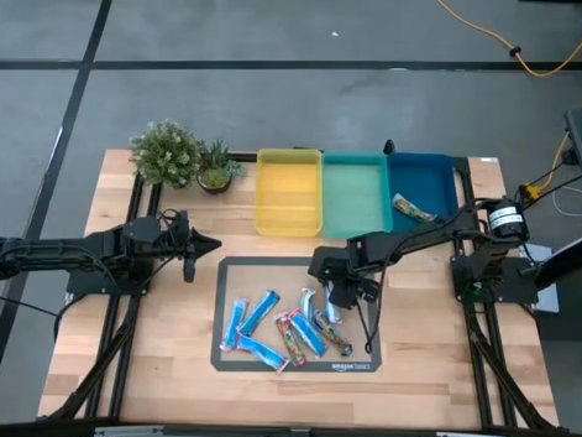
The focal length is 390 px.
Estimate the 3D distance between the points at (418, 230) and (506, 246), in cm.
15.3
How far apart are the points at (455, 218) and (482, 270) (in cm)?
26.8
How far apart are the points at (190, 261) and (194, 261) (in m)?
0.008
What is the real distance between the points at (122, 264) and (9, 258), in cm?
21.7
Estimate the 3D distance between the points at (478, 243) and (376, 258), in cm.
19.0
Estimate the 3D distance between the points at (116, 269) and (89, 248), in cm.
9.0
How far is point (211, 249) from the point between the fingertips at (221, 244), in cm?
2.8
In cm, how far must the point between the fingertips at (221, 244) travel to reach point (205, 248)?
4.9
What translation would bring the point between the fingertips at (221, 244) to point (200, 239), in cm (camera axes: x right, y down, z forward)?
-4.7, -1.3, -2.5
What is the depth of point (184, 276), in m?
0.895
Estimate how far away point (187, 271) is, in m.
0.880
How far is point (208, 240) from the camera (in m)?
0.967
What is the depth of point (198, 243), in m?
0.934
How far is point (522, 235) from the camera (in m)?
0.687
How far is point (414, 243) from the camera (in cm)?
74.6
